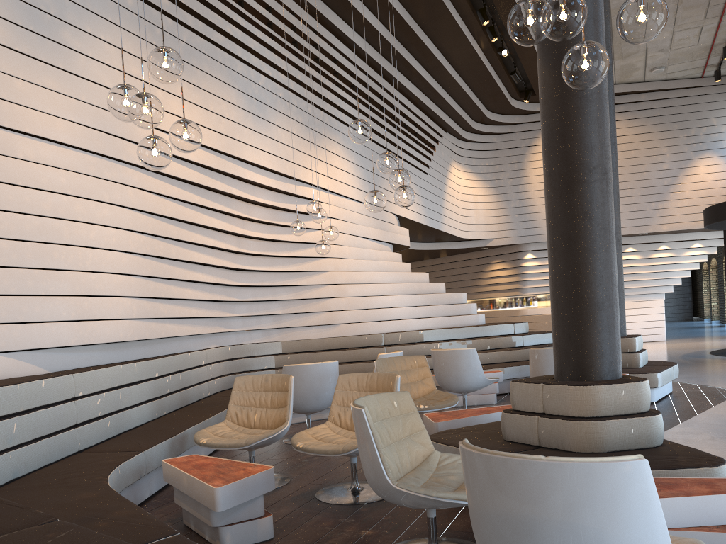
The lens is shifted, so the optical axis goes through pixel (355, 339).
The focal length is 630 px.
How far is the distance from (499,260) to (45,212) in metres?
13.4

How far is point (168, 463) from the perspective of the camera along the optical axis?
3691 millimetres

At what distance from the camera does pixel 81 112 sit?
460 cm

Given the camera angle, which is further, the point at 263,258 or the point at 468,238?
the point at 468,238

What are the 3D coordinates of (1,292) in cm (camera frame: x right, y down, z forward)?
(-224, -30, 395)

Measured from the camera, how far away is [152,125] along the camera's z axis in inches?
118

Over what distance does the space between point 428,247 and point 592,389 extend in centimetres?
1235

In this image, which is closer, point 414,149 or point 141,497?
point 141,497

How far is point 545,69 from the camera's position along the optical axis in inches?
140

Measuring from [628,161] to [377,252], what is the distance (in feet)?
28.3

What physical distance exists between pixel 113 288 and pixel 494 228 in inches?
475

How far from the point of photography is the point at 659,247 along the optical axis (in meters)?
15.7

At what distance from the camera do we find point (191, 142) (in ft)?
10.5

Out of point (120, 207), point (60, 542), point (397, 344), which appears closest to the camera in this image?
point (60, 542)

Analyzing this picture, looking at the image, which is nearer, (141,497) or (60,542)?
(60,542)

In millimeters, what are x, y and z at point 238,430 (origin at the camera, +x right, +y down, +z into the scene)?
(-875, 678, 4668)

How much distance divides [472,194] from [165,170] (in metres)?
11.0

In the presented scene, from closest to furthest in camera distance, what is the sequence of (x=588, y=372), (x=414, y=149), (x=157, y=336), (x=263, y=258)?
(x=588, y=372) → (x=157, y=336) → (x=263, y=258) → (x=414, y=149)

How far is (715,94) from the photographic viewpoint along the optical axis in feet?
47.2

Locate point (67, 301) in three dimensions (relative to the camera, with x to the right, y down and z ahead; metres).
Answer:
(-2.03, -0.27, 4.41)

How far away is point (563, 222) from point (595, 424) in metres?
1.14

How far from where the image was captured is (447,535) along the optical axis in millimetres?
3231

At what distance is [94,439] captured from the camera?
172 inches
